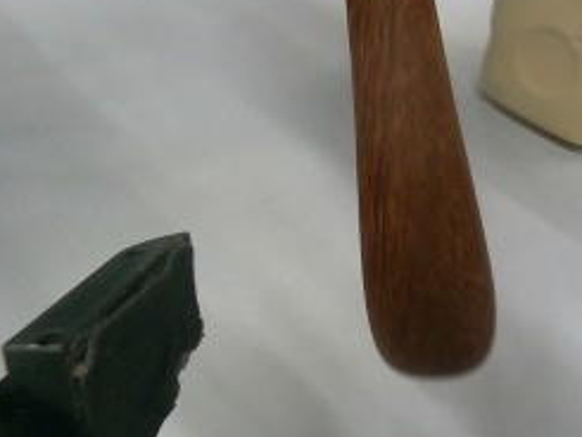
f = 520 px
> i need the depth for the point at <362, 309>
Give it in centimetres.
19.9 cm.
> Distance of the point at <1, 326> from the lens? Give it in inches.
8.4 in.
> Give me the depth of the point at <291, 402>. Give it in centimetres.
18.0 cm.
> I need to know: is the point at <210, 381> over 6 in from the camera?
Yes.
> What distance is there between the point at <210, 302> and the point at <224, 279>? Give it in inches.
0.5 in.
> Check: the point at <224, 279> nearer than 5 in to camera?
No.
